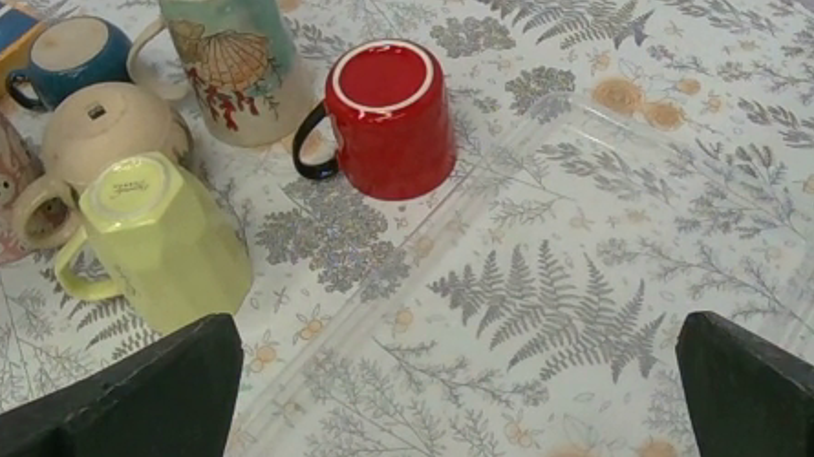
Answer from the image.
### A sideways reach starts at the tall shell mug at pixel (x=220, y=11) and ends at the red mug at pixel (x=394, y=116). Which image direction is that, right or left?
right

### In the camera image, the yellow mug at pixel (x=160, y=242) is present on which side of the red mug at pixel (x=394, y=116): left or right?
left

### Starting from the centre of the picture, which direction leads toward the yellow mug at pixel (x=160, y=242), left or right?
left

